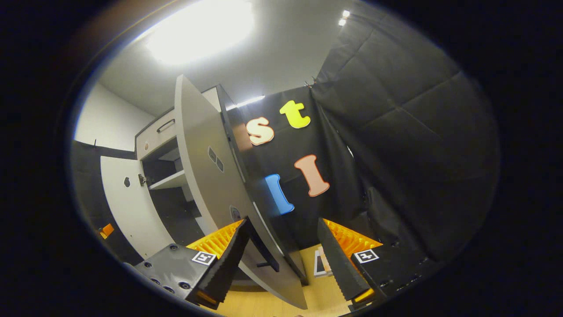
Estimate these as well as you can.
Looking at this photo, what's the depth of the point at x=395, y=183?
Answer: It's about 548 mm away.
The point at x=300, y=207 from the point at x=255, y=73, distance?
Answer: It comes to 1362 mm.
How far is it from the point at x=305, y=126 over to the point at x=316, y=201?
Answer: It's about 611 mm.
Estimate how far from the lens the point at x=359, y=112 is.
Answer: It's about 625 mm away.
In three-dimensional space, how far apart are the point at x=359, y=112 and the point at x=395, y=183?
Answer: That's roughly 461 mm.
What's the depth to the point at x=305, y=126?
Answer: Looks like 998 mm.
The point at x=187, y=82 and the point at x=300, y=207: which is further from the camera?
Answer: Farther: the point at x=300, y=207
